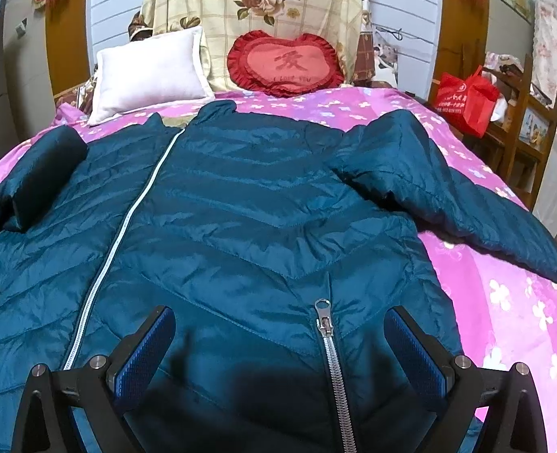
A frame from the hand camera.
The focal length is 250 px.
- point (387, 239) z-depth: 7.7 inches
- less depth (point (231, 310) vs point (304, 187)): point (231, 310)
- measured depth of point (188, 237): 7.7 inches
- point (132, 387) z-depth: 2.4 inches
- distance camera to point (234, 418): 3.9 inches
- point (282, 118) distance to camera: 16.4 inches
- measured distance point (132, 387) to point (387, 239): 7.9 inches
